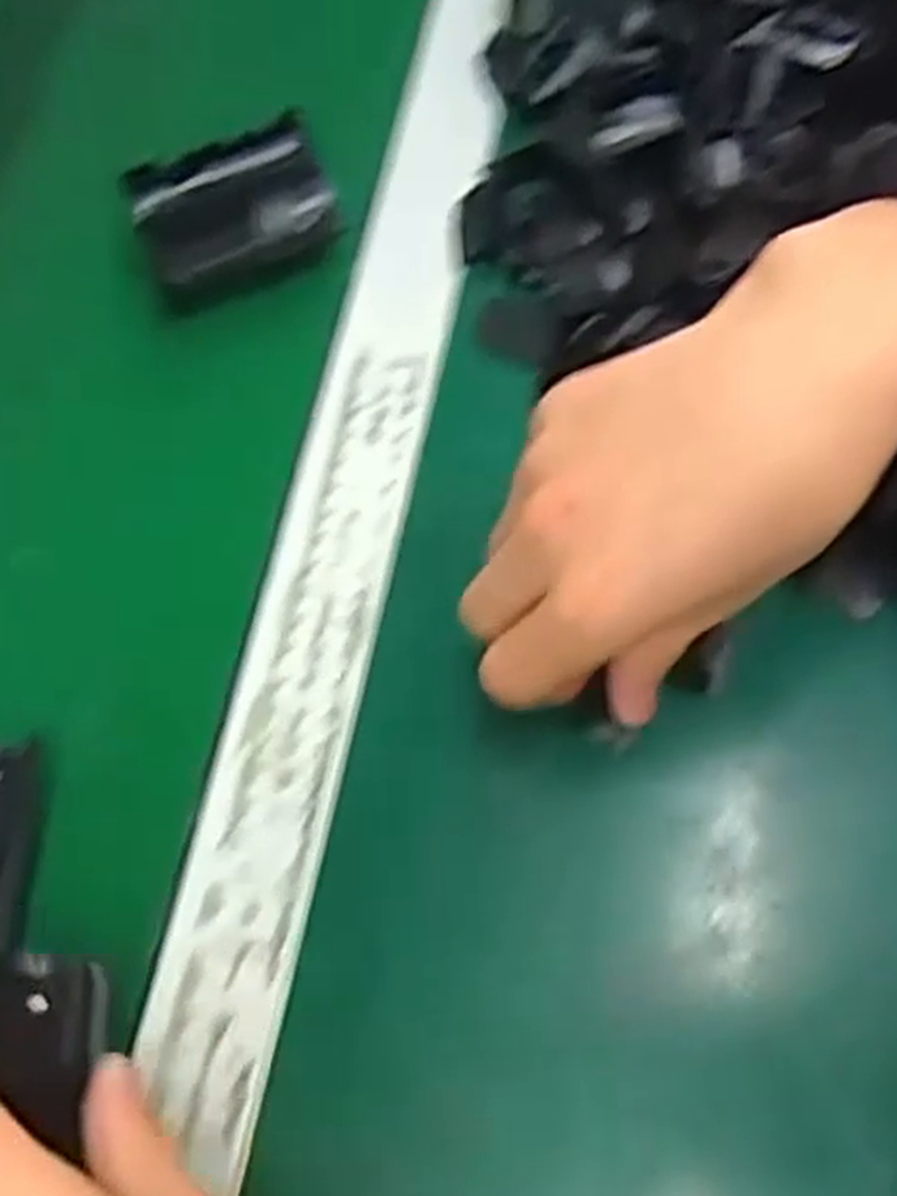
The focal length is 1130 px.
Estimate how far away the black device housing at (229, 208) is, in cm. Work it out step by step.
Opposite edges: (139, 244), (327, 175)
Actual size ≈ 8.2 cm
Size in the image = √((327 - 139)² + (244 - 175)²) = 200 px
Distance = focal length × actual size / size in the image = 1130 × 8.2 / 200 = 46.3 cm
